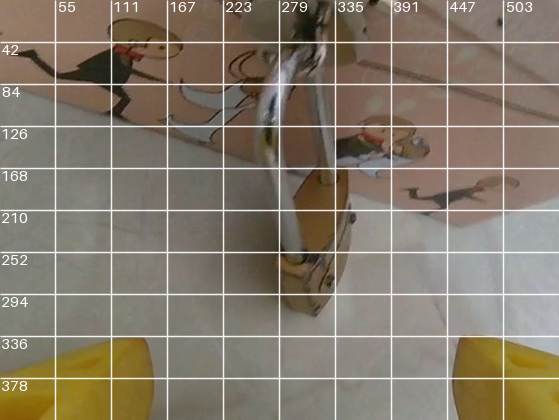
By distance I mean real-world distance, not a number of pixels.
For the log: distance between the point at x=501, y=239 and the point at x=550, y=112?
Roughly 9.8cm.
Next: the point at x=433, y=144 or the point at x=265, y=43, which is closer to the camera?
the point at x=265, y=43
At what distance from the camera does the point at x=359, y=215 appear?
It's 15.4cm away.
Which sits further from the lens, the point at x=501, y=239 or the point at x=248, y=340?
That's the point at x=501, y=239.
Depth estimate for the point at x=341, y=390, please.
About 13.2cm from the camera.
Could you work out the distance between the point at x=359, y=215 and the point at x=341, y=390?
Around 5.1cm.
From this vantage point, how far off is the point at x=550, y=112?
I'd say 10.5cm.
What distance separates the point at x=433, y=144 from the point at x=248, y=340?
Close to 6.5cm.
